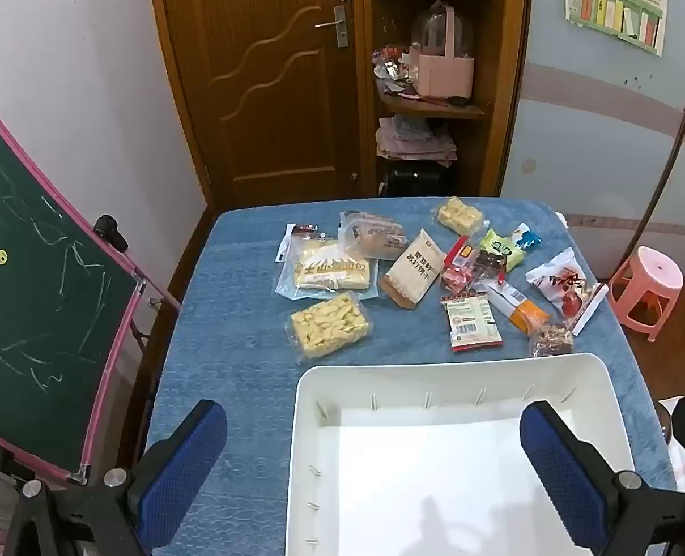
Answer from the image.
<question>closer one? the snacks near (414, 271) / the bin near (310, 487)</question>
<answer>bin</answer>
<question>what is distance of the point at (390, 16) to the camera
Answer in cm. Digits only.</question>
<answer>111</answer>
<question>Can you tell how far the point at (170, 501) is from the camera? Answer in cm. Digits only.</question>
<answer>7</answer>
